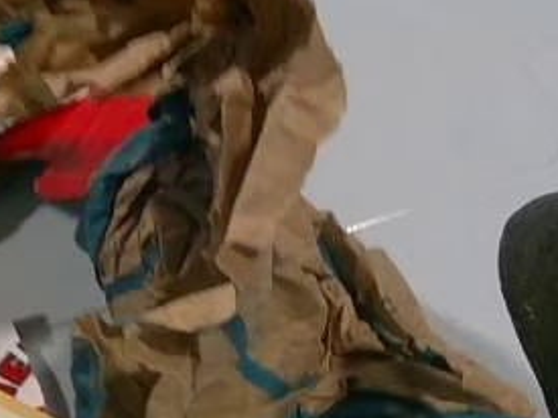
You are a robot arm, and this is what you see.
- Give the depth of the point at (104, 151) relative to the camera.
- 188 mm.
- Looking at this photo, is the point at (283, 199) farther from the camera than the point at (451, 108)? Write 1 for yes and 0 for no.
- 0
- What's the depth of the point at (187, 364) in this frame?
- 114 mm.
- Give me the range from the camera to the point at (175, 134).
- 148 mm.
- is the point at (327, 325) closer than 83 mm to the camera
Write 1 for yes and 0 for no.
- 0
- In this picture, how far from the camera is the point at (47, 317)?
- 167 mm.
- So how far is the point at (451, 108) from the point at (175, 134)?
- 99 mm.
